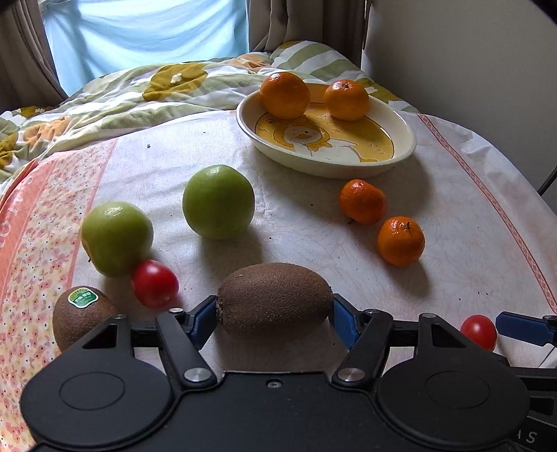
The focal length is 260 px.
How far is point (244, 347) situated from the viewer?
149mm

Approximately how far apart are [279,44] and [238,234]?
48.78 inches

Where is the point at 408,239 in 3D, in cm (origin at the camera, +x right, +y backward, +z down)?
(9.4, -16.5, -0.2)

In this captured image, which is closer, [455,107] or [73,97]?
[455,107]

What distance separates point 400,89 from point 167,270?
49.61 inches

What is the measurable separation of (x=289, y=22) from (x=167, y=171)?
3.646 feet

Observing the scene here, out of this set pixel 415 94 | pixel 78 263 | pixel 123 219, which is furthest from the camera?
pixel 415 94

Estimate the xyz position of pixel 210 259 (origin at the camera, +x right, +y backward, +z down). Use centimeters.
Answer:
(-4.7, -18.6, 1.3)

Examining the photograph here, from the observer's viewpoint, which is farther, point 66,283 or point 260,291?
point 66,283

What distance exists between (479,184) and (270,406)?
35.6cm

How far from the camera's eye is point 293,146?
10.21 inches

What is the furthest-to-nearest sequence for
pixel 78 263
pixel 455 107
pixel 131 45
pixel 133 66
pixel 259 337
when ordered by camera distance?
pixel 133 66, pixel 131 45, pixel 455 107, pixel 78 263, pixel 259 337

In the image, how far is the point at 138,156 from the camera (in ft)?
0.865

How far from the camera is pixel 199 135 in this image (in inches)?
11.24

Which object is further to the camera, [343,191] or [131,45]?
[131,45]

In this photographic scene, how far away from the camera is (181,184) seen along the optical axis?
0.765 ft

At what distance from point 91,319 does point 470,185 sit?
1.284ft

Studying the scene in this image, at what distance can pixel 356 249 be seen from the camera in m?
0.194

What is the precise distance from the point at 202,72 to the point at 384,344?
962 millimetres

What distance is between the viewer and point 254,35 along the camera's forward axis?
39.27 inches

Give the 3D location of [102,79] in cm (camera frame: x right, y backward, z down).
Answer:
(-82.0, -85.4, -77.7)

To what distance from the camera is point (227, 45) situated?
1130mm

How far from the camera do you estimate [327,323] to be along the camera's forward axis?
0.521ft
